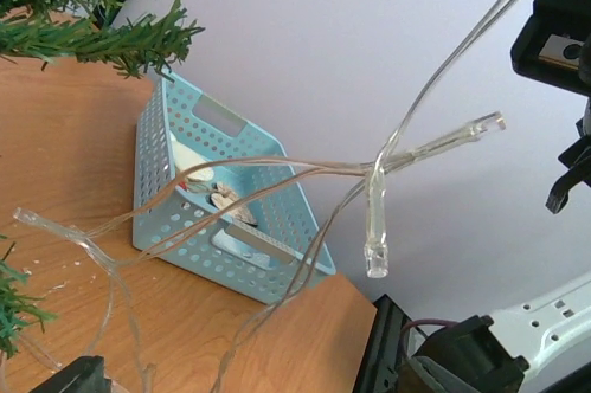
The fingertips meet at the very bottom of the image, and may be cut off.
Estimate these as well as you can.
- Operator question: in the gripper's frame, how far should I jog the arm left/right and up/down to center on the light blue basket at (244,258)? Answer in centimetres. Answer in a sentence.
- The alignment correction needed for the light blue basket at (244,258) in the end effector's frame is 0.8 cm to the left and 15.5 cm down.
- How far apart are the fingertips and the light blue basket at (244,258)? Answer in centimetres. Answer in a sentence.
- The fingertips are 36.2 cm from the light blue basket.
